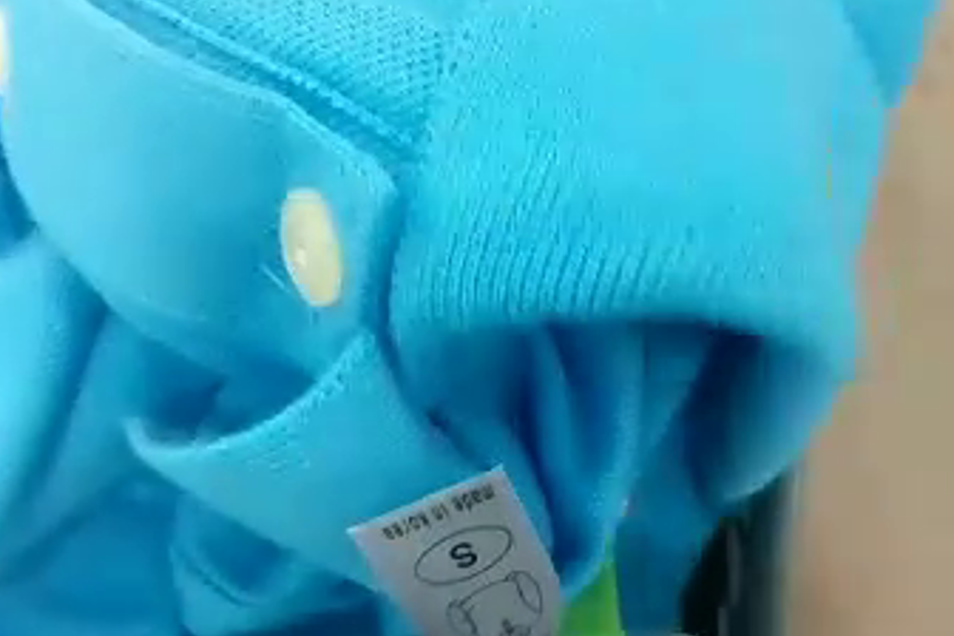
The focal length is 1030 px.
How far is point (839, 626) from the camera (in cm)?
25.7
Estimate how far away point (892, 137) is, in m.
0.27
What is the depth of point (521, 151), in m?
0.09
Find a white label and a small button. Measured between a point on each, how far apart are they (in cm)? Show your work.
White label: pixel (461, 560), depth ≈ 10.1 cm
Small button: pixel (310, 237), depth ≈ 9.0 cm
Gap in the image plane ≈ 3.3 cm
Depth gap = 10.1 − 9.0 = 1.1 cm
Distance = √(gap in the image plane² + depth gap²) = √(3.3² + 1.1²) = 3.5 cm
